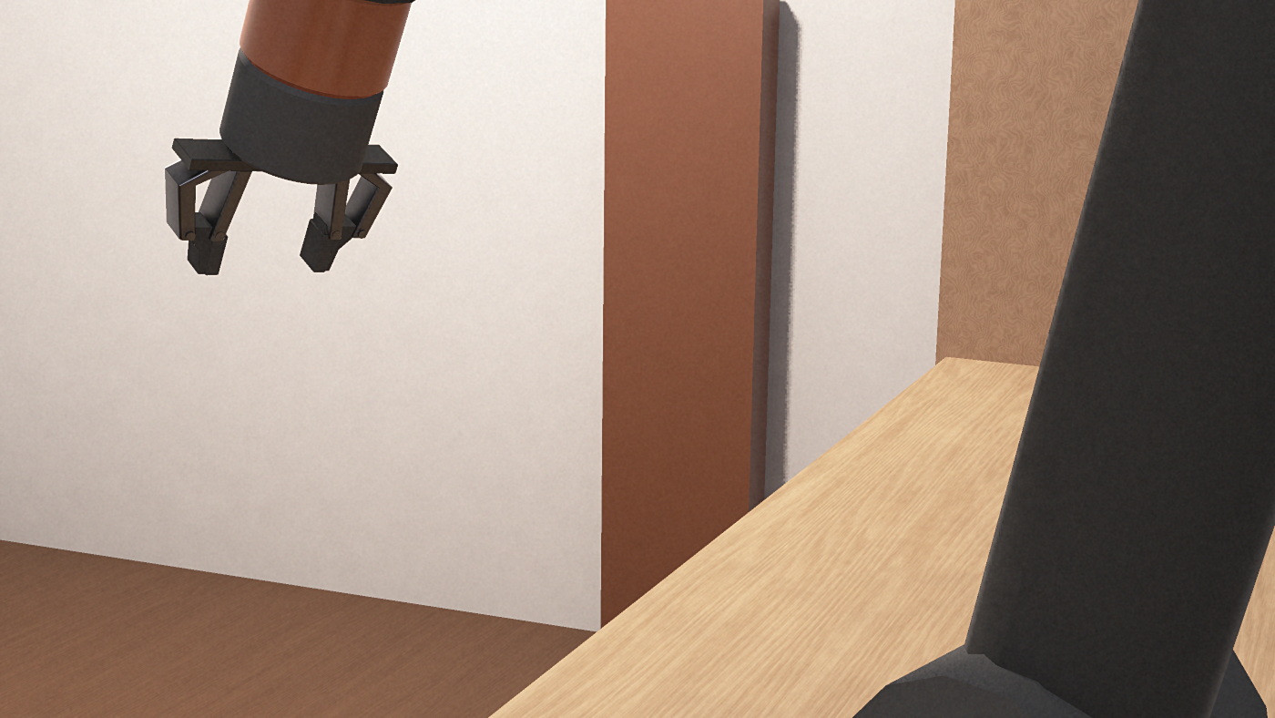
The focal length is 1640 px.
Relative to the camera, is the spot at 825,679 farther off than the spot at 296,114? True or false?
true
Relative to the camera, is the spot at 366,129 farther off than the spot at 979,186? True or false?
false
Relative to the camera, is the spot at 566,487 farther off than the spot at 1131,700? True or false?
true
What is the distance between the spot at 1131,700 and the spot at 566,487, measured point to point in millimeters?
about 2860 mm
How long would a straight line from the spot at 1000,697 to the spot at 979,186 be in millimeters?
about 1380 mm
